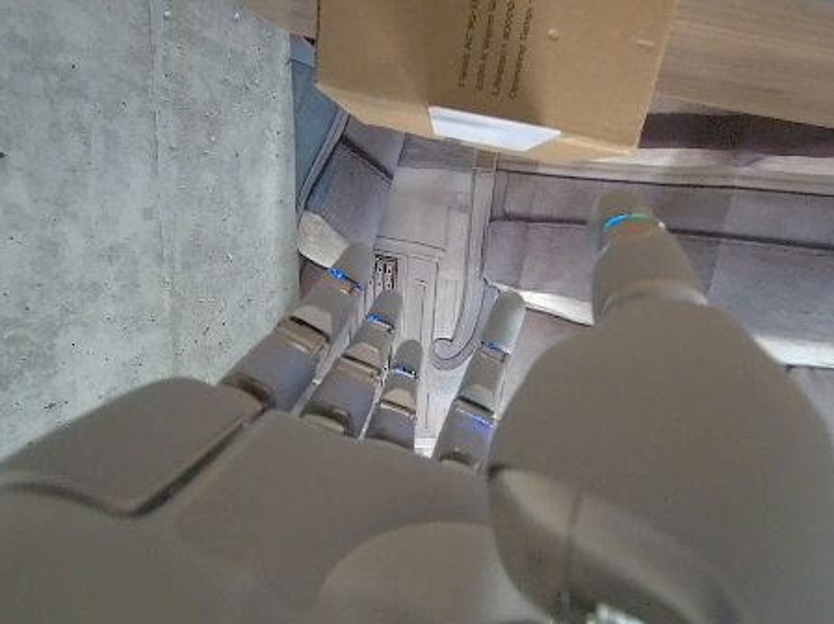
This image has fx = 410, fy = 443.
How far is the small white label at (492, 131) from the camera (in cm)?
20.7
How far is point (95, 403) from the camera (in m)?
0.377
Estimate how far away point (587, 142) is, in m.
0.196
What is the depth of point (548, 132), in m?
0.186
